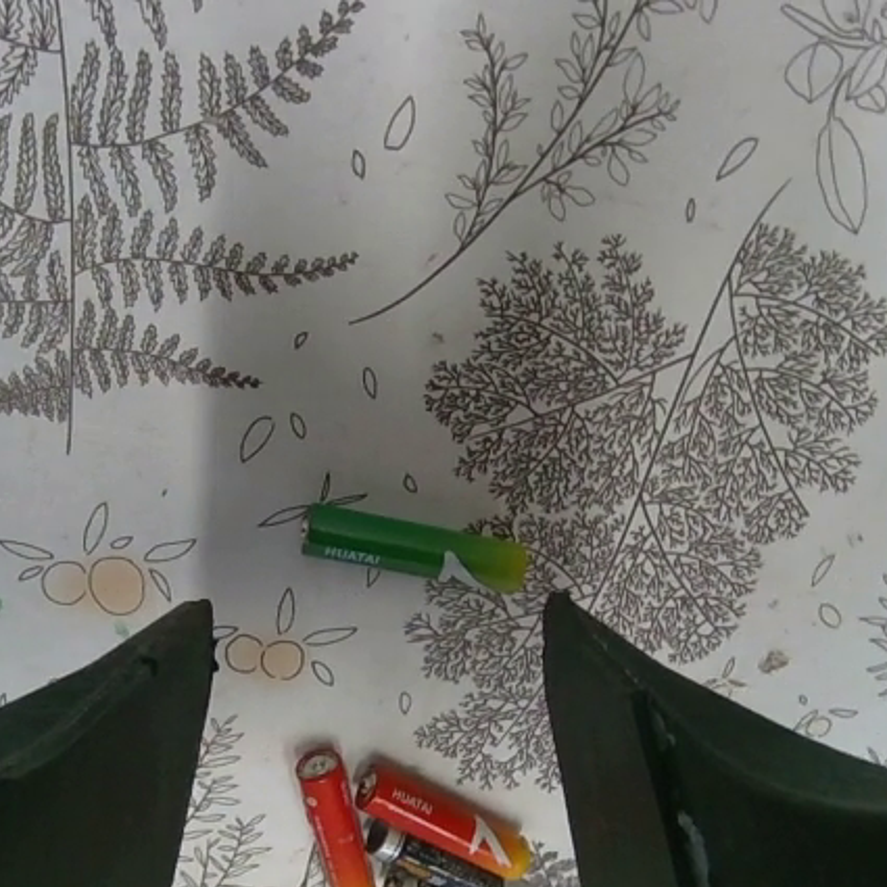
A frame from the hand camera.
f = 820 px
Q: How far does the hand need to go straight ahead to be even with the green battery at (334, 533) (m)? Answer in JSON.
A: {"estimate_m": 0.013}
